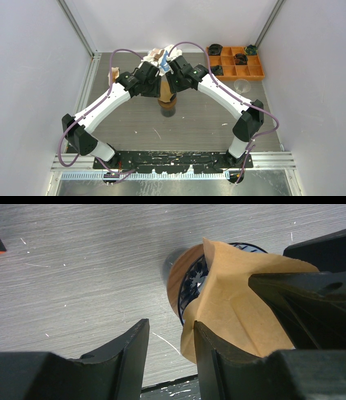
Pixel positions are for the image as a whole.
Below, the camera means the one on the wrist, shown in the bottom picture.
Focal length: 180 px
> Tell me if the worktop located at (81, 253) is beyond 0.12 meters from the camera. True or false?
True
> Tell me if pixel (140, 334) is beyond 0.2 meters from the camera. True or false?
False
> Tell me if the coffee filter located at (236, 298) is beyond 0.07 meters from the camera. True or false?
True
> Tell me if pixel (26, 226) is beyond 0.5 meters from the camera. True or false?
False
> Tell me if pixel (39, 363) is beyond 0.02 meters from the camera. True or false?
True
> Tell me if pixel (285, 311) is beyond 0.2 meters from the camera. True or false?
False
